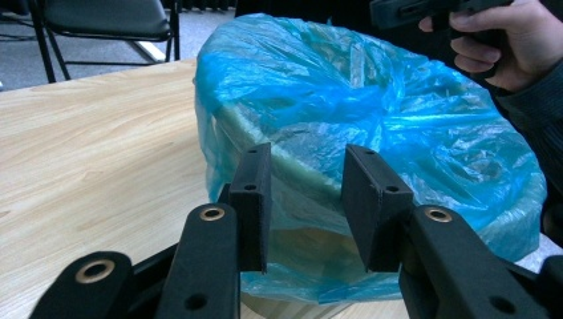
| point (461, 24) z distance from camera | 27 centimeters |
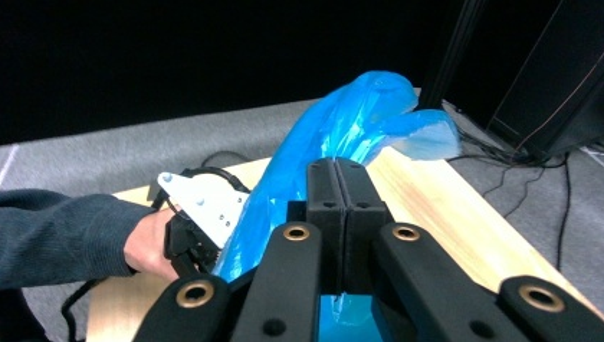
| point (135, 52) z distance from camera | 115 centimeters |
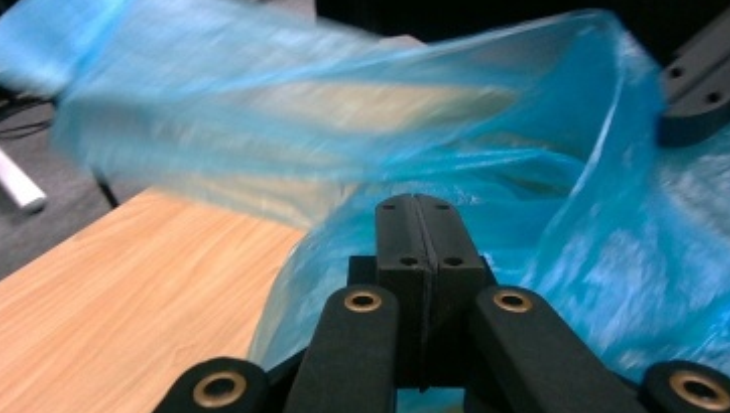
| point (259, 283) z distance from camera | 38 centimeters |
